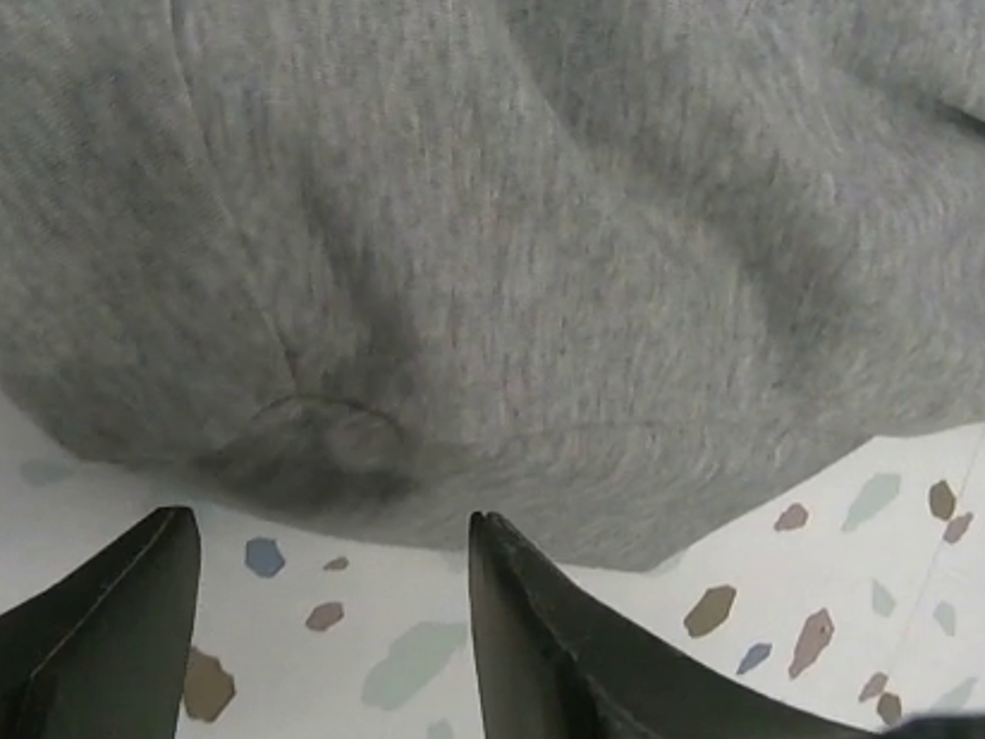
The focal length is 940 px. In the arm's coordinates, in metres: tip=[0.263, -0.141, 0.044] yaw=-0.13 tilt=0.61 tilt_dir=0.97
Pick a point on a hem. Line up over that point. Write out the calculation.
Hem: pixel (331, 517)
Spot straight below the gripper: (279, 447)
Error right in the picture: about 0.009 m
Error up in the picture: about -0.013 m
Picture right, in the arm's axes = (cos(yaw), sin(yaw)) = (cos(-0.13), sin(-0.13)) = (0.992, -0.130)
Picture up, in the arm's axes = (-sin(yaw), cos(yaw)) = (0.130, 0.992)
Move = error right * picture right + error up * picture up = 0.009 * (0.992, -0.130) + (-0.013) * (0.130, 0.992) = (0.007, -0.014) m
Goal = tip + move = (0.263, -0.141) + (0.007, -0.014) = (0.270, -0.155) m
Distance to move = sqrt(0.007^2 + (-0.014)^2) = 0.016 m
Already lined up (within 0.02 m)? 0.016 < 0.02, so yes
